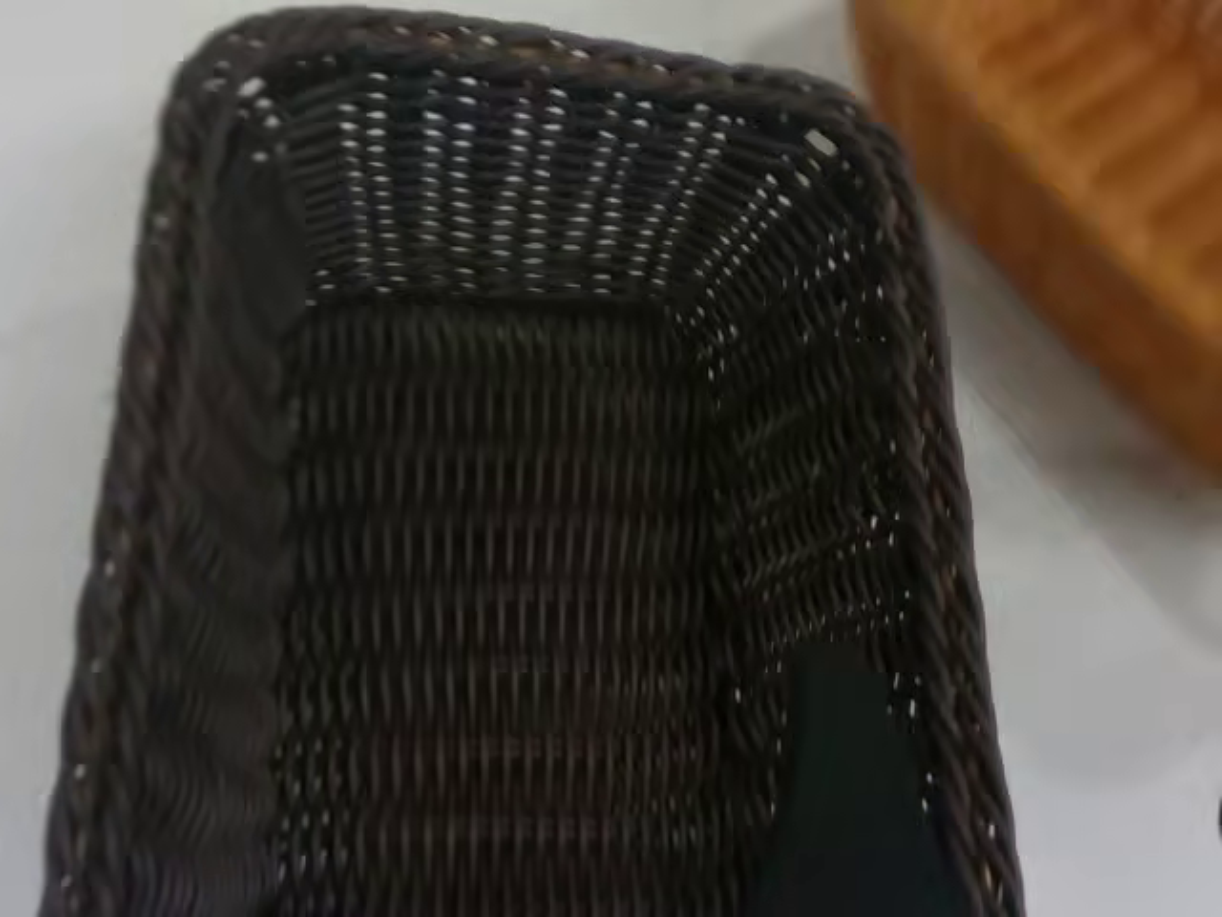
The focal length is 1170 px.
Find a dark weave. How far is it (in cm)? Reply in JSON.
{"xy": [531, 419], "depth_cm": 38.1}
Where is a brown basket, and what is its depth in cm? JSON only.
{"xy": [1028, 167], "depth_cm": 35.8}
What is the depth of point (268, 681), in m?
0.33
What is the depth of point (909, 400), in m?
0.31
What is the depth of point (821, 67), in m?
0.48
